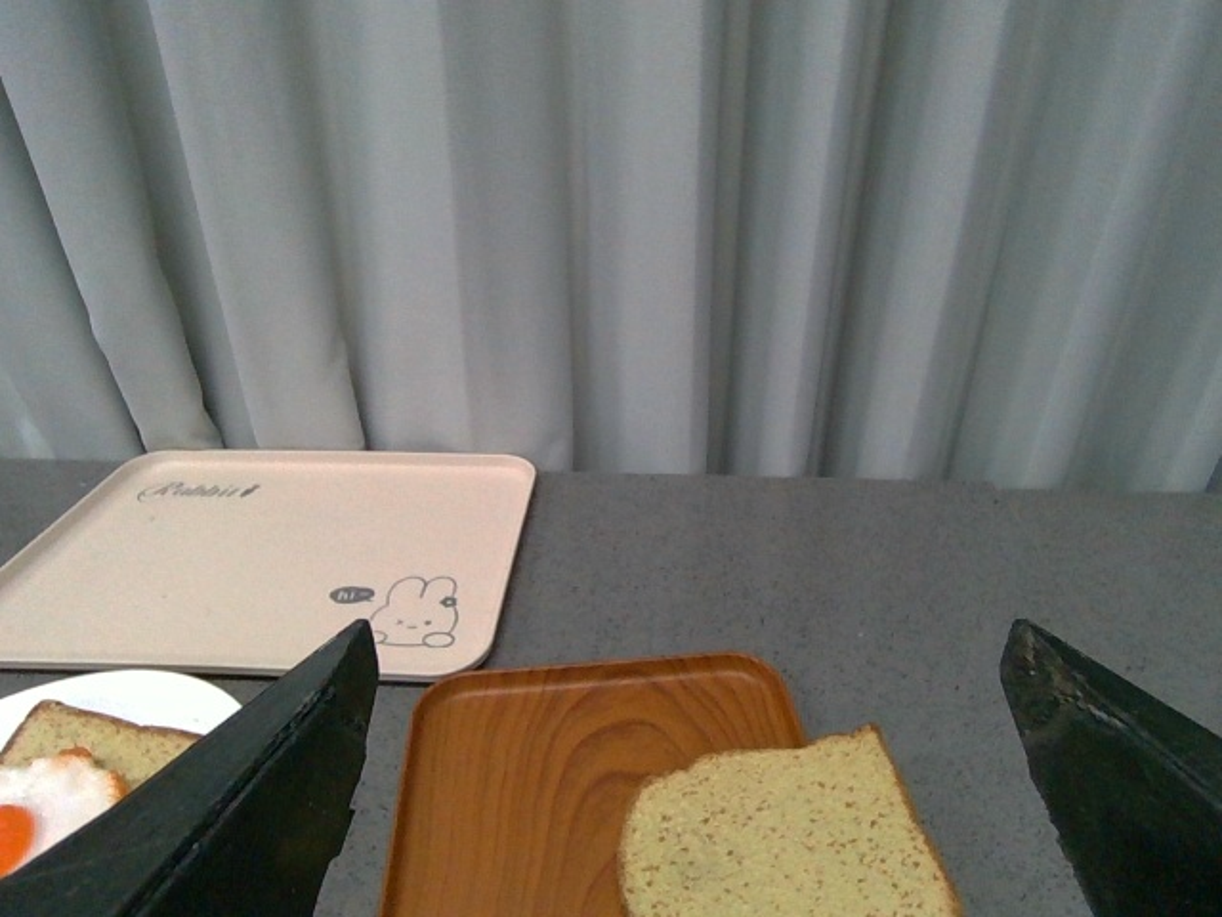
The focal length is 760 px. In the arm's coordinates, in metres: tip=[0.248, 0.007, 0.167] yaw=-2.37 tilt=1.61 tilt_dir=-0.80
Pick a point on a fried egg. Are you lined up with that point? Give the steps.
Fried egg: pixel (58, 793)
Spot straight below the gripper: below the picture
Offset right in the picture ≈ -0.281 m
Offset up in the picture ≈ 0.170 m
Picture right, in the arm's axes = (cos(yaw), sin(yaw)) = (cos(-2.37), sin(-2.37)) = (-0.717, -0.697)
Picture up, in the arm's axes = (-sin(yaw), cos(yaw)) = (0.697, -0.717)
Move = offset right * picture right + offset up * picture up = -0.281 * (-0.717, -0.697) + 0.170 * (0.697, -0.717) = (0.320, 0.074) m
Goal = tip + move = (0.248, 0.007) + (0.320, 0.074) = (0.568, 0.081) m
Distance to move = sqrt(0.320^2 + 0.074^2) = 0.328 m
Lined up (within 0.02 m)? 0.328 >= 0.02, so no
